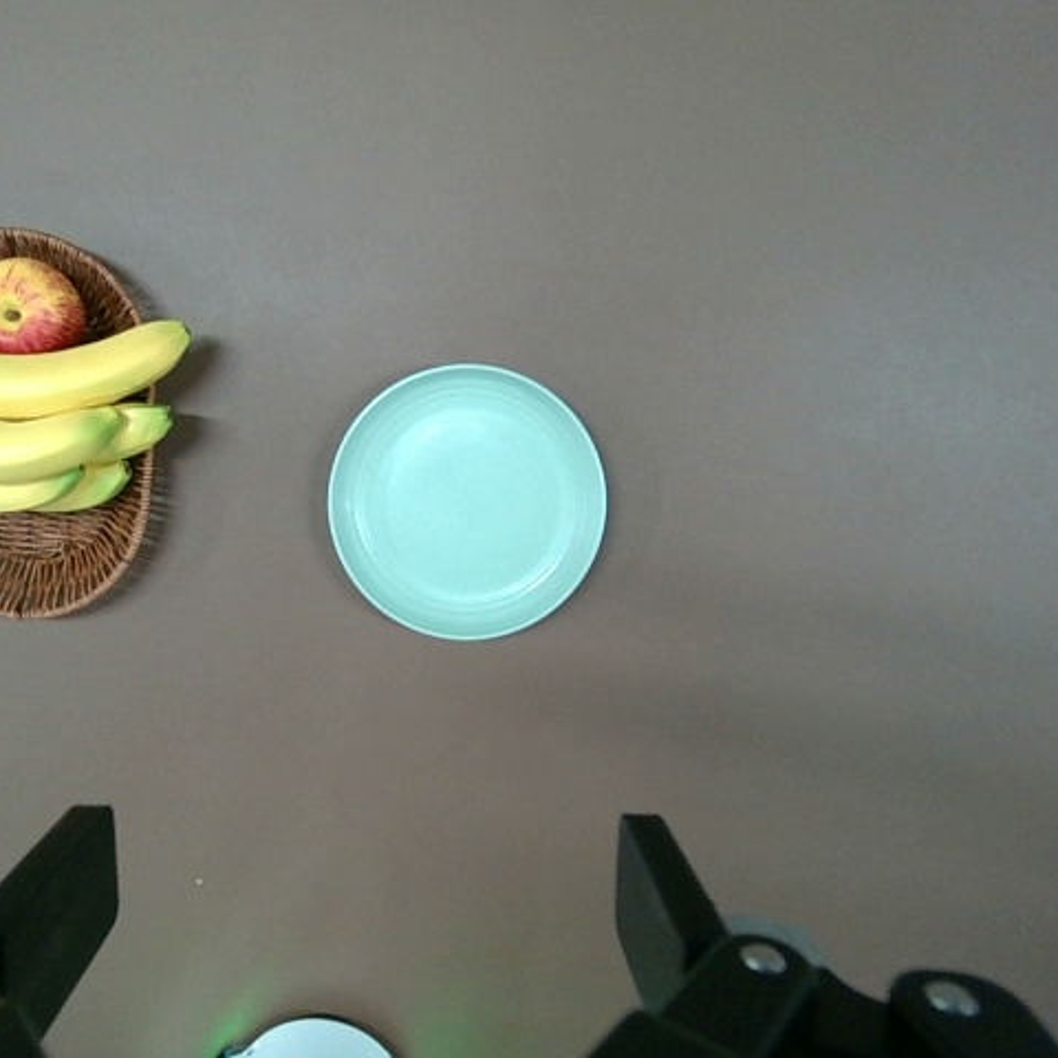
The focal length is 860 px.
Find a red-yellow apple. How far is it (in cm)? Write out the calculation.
Pixel: (20, 305)
Opposite edges: (25, 258), (25, 353)
Apparent size = 353 − 258 = 95 px
Physical size ≈ 6.2 cm
Distance from the camera = focal length × physical size / apparent size = 860 × 6.2 / 95 = 56.1 cm
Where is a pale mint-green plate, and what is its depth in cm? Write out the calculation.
Pixel: (468, 503)
Opposite edges: (327, 502), (607, 502)
Apparent size = 607 − 327 = 280 px
Physical size ≈ 20.0 cm
Distance from the camera = focal length × physical size / apparent size = 860 × 20.0 / 280 = 61.4 cm
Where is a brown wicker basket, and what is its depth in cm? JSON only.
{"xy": [16, 563], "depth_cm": 65.4}
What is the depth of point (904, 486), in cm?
61.6
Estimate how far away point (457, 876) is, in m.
0.682
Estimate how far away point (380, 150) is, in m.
0.603
